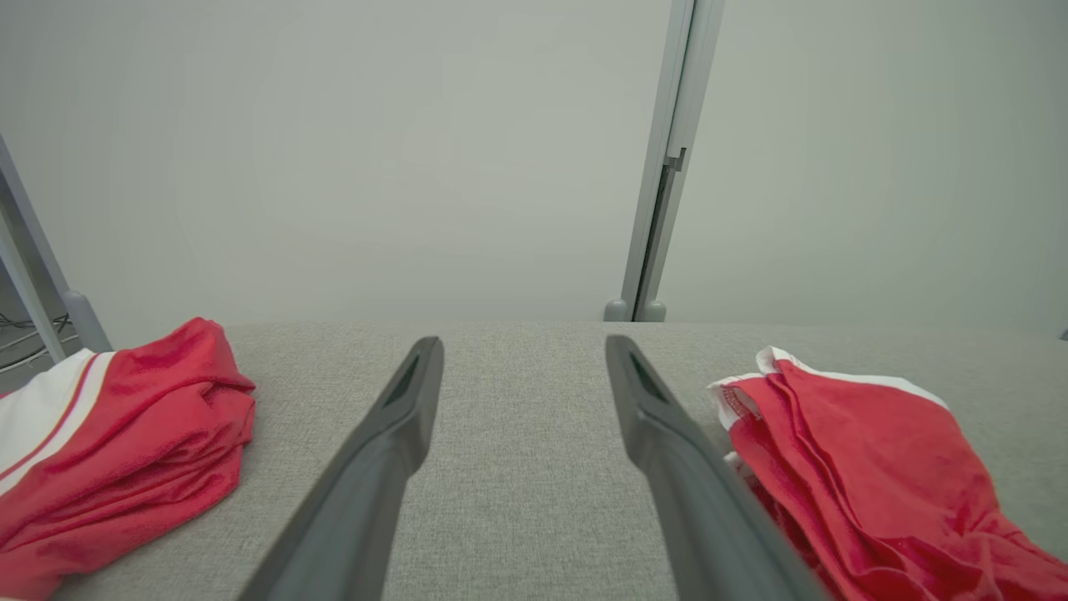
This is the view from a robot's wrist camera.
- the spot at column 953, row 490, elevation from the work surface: 39mm
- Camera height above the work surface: 182mm
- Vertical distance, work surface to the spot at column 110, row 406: 42mm
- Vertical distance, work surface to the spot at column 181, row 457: 28mm
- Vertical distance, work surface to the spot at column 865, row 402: 52mm
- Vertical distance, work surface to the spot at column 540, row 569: 0mm
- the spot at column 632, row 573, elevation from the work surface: 0mm
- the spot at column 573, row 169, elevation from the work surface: 119mm
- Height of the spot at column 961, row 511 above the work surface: 35mm
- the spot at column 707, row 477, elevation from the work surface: 131mm
